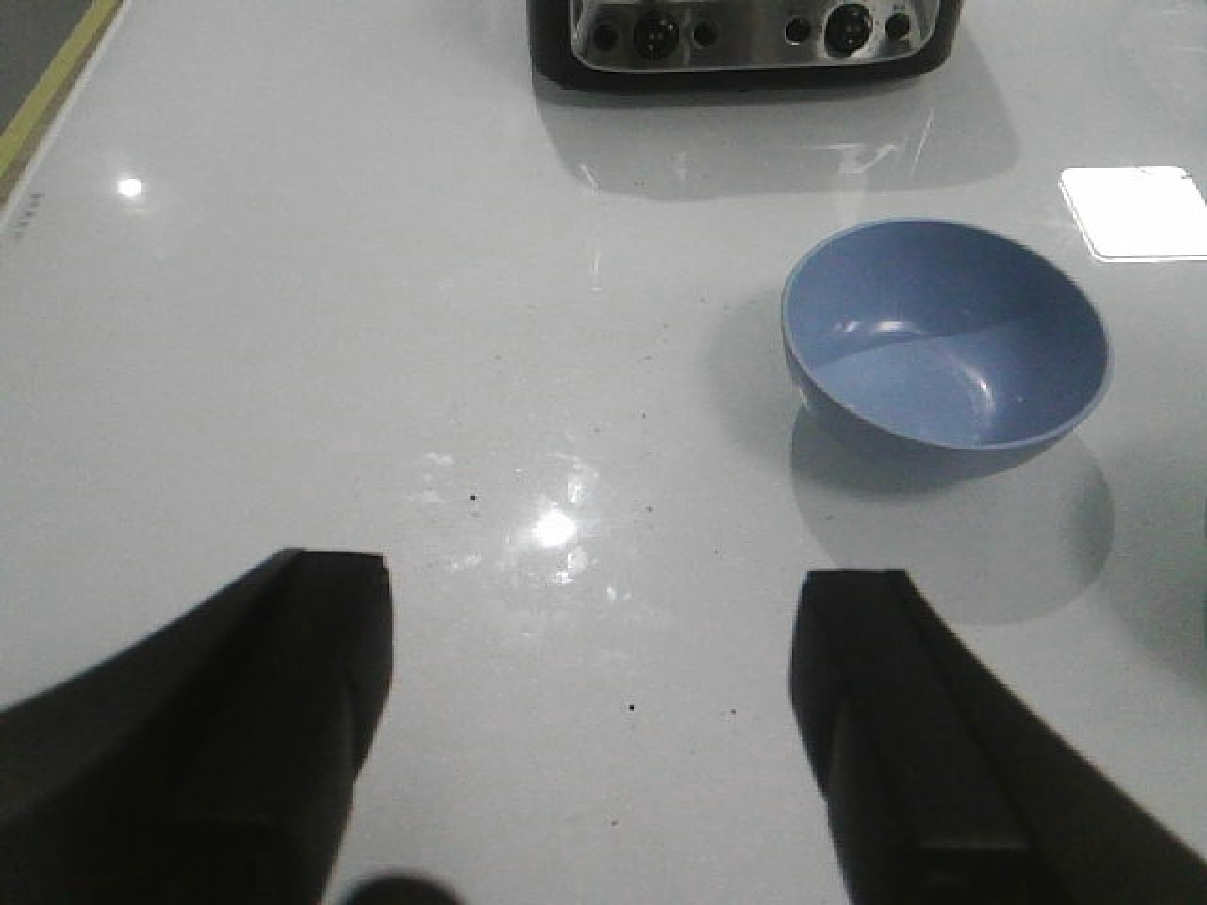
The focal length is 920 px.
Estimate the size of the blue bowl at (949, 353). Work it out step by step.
Actual span ≈ 13.2 cm
Opposite edges: (783, 302), (1102, 391)
Span in the image = √((1102 - 783)² + (391 - 302)²) = 331 px
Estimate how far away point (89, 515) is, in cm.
40.7
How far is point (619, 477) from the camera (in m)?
0.413
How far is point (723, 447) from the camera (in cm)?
42.3
